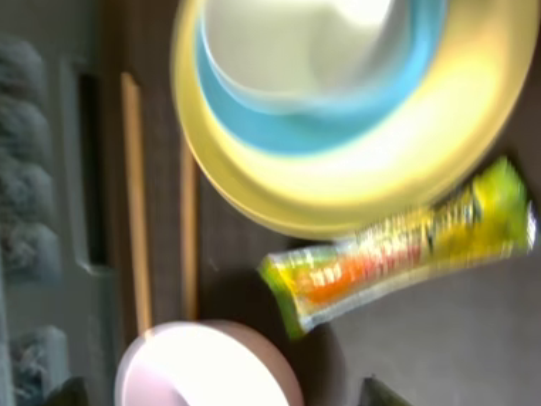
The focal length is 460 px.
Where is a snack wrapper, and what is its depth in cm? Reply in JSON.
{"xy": [476, 229], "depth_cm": 21.3}
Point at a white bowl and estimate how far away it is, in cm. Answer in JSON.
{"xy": [209, 393], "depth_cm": 31.2}
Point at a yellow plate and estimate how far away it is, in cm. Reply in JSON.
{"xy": [313, 195], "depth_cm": 25.3}
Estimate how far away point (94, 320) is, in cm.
33.9
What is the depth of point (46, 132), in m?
0.30
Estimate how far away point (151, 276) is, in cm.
33.3
